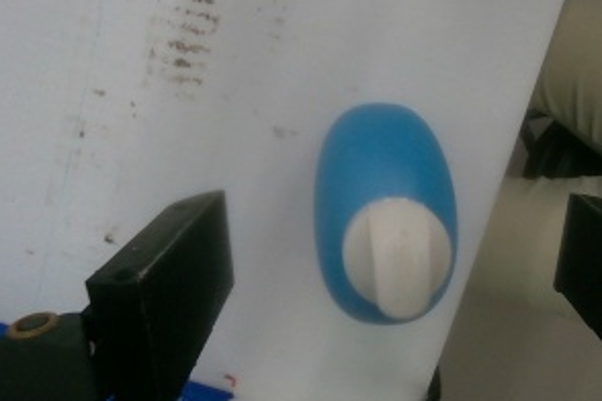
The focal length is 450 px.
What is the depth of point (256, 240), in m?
0.32
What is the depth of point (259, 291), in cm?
32.4
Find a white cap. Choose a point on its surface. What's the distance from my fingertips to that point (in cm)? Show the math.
Where the fingertips would meet: pixel (388, 232), depth ≈ 11.4 cm
White cap: pixel (396, 250), depth ≈ 12.4 cm
Forward = object depth - fingertip depth = 12.4 - 11.4 = 1.0 cm
Right of the fingertips ≈ 0.3 cm
Down from the fingertips ≈ 0.6 cm
Distance = √(forward² + right² + down²) = √(1.0² + 0.3² + 0.6²) = 1.2 cm
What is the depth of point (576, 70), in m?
0.44
